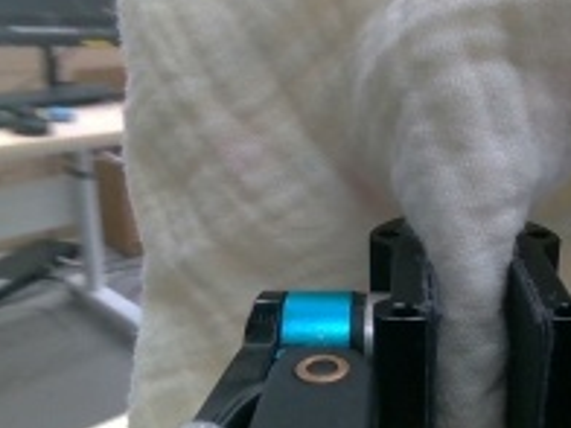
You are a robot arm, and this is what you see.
how far apart the point at <272, 100> and the cloth at <479, 123>
Use cm. Leave out the unit. -> 5.2
How much distance separates the camera from the cloth at <479, 123> in cm? Leave out the unit. -> 9.0
How far off is the point at <53, 149> from whoever took this picture in cm? Leave out the unit. -> 148.7
distance from camera to the point at <272, 100> in cm? Leave out the unit. -> 13.1
Any idea how far the point at <403, 374> is from the point at <295, 350> in cm? Leave out the unit. -> 1.4
Which is closer to the camera if you compare the point at <164, 36> and the point at <33, 193>? -> point at <164, 36>
Let me check the distance from the point at <53, 149> to the point at <33, 193>. Use cm. Leave out the unit. -> 50.8
Report the depth value at the point at <435, 176>. Use cm. Leave out the unit. -> 9.1
